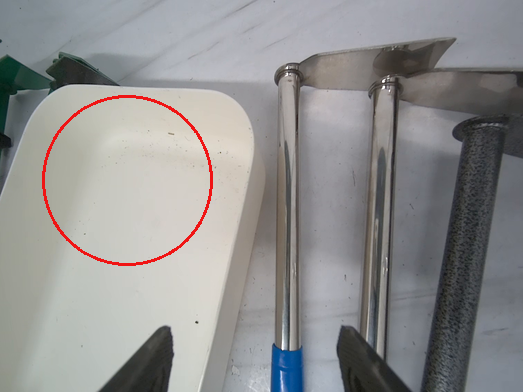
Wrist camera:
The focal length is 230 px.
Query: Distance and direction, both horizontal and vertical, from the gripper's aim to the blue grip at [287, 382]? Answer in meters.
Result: 0.024m right and 0.108m down
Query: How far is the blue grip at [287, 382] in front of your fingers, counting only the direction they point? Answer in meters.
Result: 0.043m
